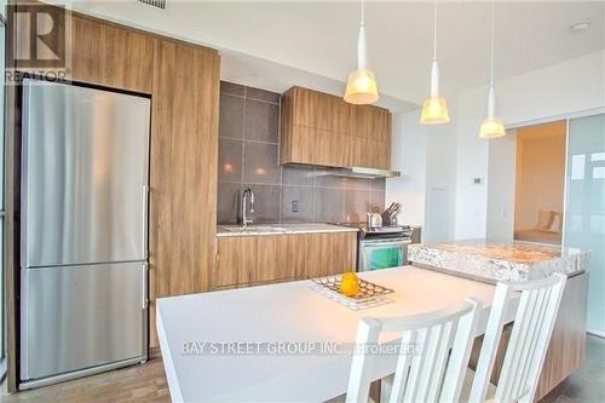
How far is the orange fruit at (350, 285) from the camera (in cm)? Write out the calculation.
Edges: (349, 272), (349, 296)
Physical size ≈ 10.5 cm
Size in the image = 296 − 272 = 24 px
Focal length ≈ 300 px
Distance from the camera = focal length × physical size ÷ size in the image = 300 × 10.5 ÷ 24 = 131.2 cm
